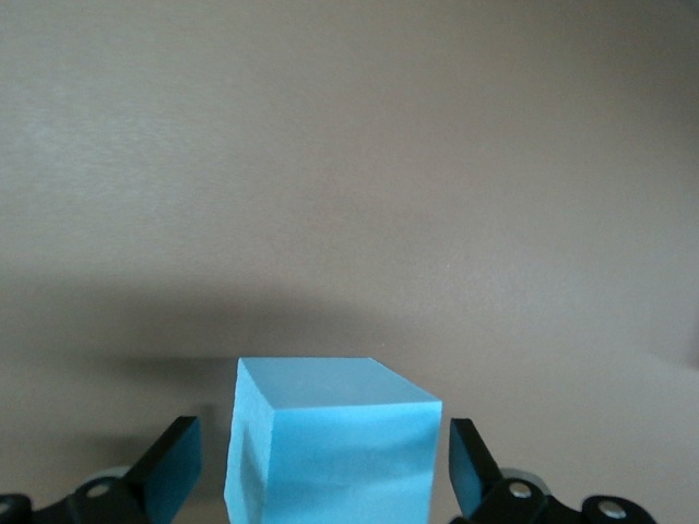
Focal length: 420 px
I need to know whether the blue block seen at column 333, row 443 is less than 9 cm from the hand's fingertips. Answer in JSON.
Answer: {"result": true}
